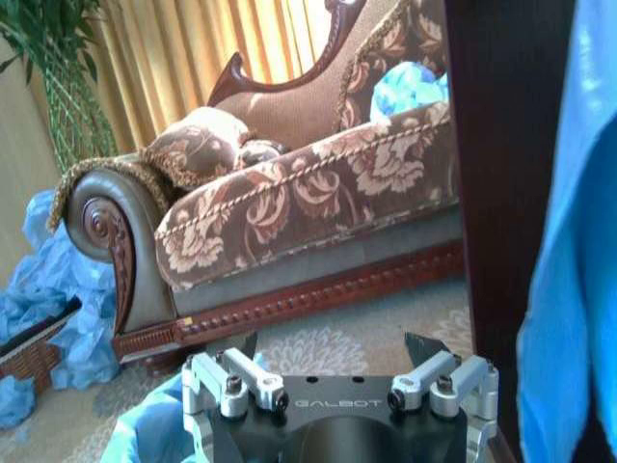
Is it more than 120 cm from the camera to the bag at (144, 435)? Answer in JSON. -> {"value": false}
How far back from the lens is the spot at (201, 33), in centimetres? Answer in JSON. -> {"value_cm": 237.3}
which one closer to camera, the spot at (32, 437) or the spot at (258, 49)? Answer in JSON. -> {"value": "spot at (32, 437)"}
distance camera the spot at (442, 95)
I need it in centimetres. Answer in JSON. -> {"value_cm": 100.9}
